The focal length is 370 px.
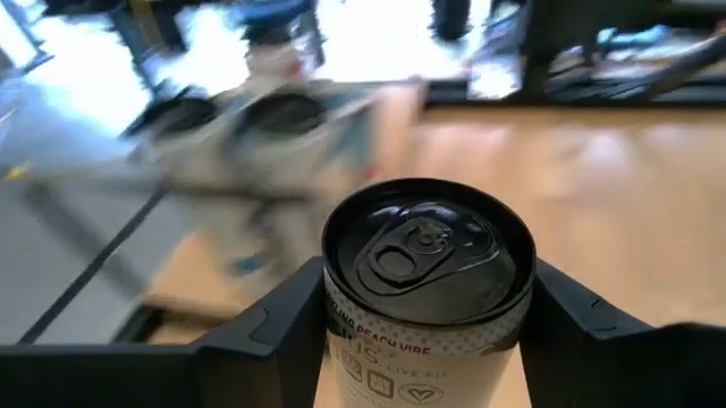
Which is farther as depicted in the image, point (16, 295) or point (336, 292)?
point (16, 295)

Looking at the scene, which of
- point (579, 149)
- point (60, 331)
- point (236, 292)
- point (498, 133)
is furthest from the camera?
point (60, 331)

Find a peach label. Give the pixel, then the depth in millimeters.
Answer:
[427, 289], 81 millimeters

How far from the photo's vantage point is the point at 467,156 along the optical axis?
46.5cm

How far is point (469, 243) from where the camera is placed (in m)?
0.091

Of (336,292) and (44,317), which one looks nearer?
(336,292)

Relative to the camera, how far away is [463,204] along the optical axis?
0.333 feet

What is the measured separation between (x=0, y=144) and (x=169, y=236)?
5.704 ft

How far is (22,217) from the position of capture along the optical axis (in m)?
1.793

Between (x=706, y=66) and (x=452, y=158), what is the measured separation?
0.330 meters

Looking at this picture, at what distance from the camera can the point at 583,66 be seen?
0.500 m

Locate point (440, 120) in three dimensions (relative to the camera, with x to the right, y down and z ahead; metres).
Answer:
(0.108, -0.127, 0.535)

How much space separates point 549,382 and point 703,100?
59.6cm

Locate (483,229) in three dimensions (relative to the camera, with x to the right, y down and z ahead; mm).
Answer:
(30, 6, 95)

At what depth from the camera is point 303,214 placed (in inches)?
8.68

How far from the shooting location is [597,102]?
0.503 meters

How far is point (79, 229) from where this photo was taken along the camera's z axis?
1.674 metres

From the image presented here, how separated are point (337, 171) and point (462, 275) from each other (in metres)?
0.132
